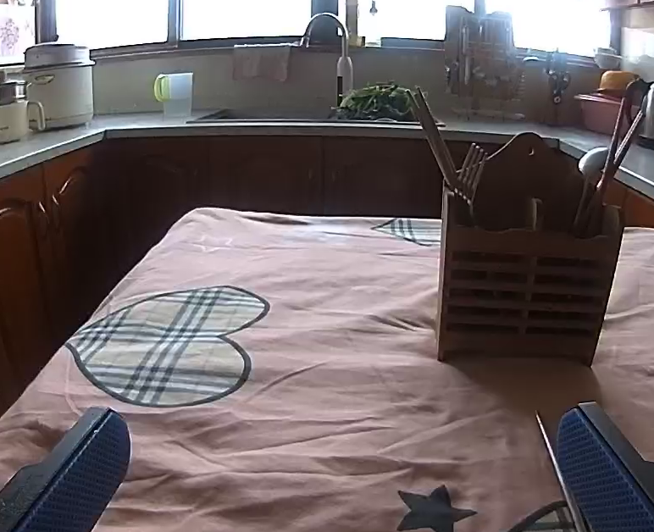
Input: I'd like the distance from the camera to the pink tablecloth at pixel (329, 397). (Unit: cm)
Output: 36.9 cm
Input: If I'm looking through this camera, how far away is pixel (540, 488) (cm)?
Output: 27.7 cm
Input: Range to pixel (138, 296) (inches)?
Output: 20.2 in
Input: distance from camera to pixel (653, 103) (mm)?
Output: 1383 mm
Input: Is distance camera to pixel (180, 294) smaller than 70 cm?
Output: yep
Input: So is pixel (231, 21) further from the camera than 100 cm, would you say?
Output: yep
